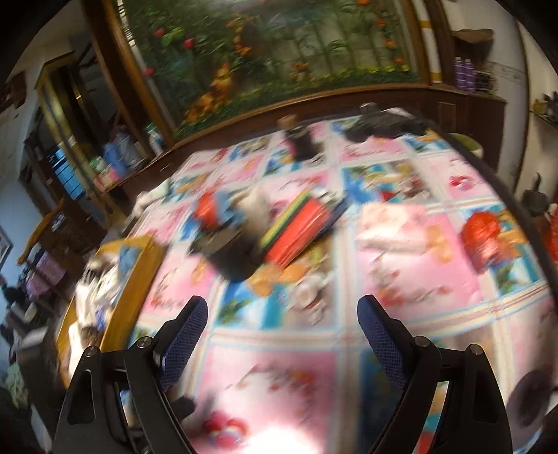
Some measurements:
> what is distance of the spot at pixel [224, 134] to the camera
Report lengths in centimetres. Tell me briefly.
126.3 cm.
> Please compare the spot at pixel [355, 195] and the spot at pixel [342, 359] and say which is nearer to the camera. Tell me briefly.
The nearer one is the spot at pixel [342, 359].
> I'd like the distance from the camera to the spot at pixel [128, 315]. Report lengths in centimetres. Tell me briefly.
Roughly 24.7 cm.
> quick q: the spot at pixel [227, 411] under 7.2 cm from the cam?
No
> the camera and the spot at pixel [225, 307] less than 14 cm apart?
No
